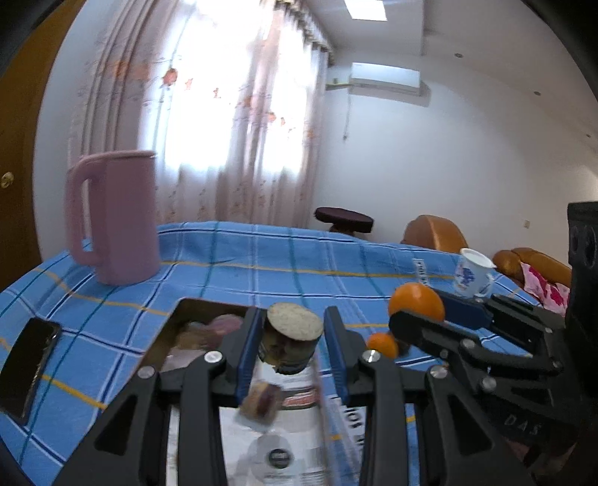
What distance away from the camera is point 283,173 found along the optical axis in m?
2.047

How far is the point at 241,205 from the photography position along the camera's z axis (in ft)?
4.828

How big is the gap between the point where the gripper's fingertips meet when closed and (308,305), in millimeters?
216

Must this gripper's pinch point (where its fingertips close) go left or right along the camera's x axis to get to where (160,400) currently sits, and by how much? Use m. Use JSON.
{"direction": "left", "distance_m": 0.047}

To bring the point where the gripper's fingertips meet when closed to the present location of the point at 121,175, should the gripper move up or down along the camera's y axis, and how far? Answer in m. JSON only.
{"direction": "up", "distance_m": 0.152}

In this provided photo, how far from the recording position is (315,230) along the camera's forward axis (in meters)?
0.505

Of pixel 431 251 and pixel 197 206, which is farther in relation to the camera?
pixel 197 206

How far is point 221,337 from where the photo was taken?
7.51 inches

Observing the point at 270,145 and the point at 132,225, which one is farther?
the point at 270,145

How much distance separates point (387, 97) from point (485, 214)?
1.760 metres

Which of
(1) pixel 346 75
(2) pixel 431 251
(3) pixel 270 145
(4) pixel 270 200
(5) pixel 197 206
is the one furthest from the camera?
(1) pixel 346 75

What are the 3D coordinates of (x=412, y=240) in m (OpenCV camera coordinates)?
(1.022, -0.130, 1.759)

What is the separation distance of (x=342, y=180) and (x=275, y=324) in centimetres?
263.0

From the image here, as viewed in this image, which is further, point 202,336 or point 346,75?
point 346,75

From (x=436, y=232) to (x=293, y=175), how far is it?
1413 mm

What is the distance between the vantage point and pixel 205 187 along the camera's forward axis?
46.88 inches

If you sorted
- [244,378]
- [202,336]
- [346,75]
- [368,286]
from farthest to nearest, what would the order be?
[346,75], [368,286], [202,336], [244,378]

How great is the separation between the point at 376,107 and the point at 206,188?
215.3 cm

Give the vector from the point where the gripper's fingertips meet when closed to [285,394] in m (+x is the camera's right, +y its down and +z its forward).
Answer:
(-0.006, 0.095, 0.056)

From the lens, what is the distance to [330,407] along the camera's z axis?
17.8 centimetres

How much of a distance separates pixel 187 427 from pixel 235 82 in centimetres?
153.7

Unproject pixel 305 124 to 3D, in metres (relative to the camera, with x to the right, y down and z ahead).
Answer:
(0.129, -1.323, 2.034)

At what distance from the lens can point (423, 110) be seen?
1878 mm

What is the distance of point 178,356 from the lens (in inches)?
8.06

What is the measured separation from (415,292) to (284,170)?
2.096 meters

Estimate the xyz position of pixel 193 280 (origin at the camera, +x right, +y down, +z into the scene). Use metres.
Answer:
(-0.164, 0.041, 0.353)

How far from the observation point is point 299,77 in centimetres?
167.5
